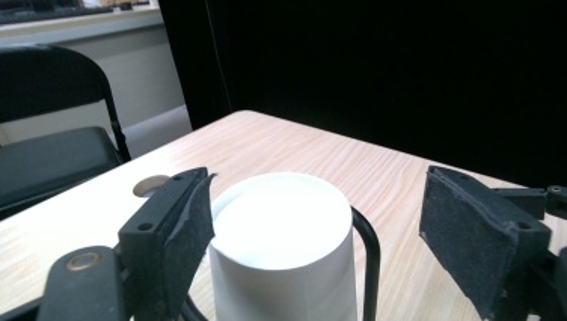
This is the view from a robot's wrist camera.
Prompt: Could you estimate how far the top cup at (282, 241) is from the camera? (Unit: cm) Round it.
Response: ~12 cm

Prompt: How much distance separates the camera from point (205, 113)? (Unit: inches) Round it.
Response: ~59 in

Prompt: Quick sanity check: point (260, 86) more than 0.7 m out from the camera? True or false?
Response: true

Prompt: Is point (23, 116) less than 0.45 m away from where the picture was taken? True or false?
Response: false

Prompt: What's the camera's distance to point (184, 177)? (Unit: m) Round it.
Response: ~0.09 m

